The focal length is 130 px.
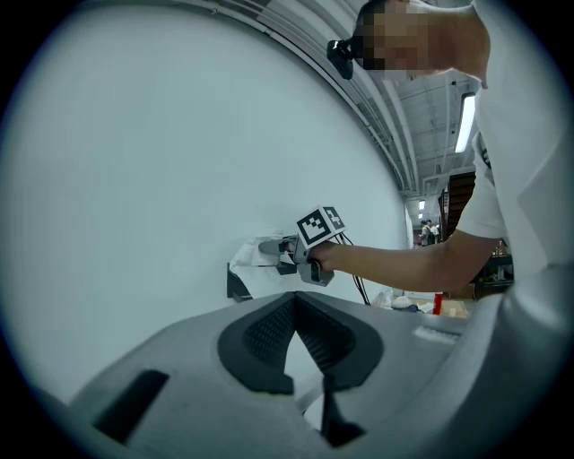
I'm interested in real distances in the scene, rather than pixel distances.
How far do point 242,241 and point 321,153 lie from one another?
602mm

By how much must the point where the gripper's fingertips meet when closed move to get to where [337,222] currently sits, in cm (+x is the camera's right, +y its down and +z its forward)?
(9.0, -6.5, 15.2)

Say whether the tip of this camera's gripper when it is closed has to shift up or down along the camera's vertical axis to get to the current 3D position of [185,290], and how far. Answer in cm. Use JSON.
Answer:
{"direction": "down", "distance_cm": 9.9}

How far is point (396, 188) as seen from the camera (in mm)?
2299

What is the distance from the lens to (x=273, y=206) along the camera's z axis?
44.9 cm

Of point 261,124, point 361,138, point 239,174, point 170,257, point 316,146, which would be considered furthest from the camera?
point 361,138

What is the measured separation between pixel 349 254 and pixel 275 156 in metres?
0.42

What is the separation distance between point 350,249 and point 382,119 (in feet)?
6.33

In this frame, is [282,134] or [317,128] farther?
[317,128]

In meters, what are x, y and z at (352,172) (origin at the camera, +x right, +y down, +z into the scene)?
(0.468, -0.411, 0.892)

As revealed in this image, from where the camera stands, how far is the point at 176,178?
0.27m

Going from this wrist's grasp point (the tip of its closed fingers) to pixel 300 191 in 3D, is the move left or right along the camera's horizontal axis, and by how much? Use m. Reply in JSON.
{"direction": "right", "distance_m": 0.038}

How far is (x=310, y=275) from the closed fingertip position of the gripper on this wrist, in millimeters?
188

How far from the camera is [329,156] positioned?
2.315 ft

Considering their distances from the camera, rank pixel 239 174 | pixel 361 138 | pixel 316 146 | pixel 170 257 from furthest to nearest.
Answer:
pixel 361 138
pixel 316 146
pixel 239 174
pixel 170 257

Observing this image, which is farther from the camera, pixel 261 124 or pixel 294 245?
pixel 261 124

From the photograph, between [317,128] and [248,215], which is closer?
[248,215]

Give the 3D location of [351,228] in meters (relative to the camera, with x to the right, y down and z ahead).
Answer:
(0.387, -0.004, 0.795)

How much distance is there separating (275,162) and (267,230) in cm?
25.3

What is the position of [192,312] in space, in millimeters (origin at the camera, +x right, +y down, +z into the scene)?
(-244, 213, 268)

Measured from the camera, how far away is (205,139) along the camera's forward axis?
1.020ft

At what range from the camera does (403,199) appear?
2.90 meters

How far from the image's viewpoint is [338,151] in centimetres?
78.5

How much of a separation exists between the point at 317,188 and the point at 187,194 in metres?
0.51

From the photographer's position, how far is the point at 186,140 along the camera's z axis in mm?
278

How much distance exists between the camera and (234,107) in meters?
0.36

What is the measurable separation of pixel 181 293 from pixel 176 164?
0.32 metres
